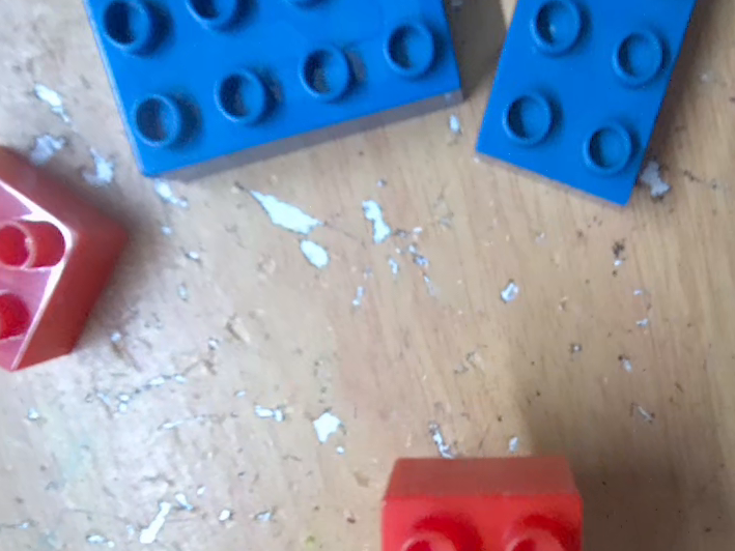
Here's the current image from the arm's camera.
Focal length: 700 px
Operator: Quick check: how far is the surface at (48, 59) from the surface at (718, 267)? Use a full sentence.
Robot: The distance separating the surface at (48, 59) and the surface at (718, 267) is roughly 15.0 centimeters.
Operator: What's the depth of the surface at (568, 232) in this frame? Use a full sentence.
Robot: The surface at (568, 232) is at a depth of 15.2 centimeters.
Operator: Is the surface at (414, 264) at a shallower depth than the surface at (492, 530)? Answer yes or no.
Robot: no
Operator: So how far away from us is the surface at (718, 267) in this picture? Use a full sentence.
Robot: The z-distance from the camera to the surface at (718, 267) is 14.7 centimeters.
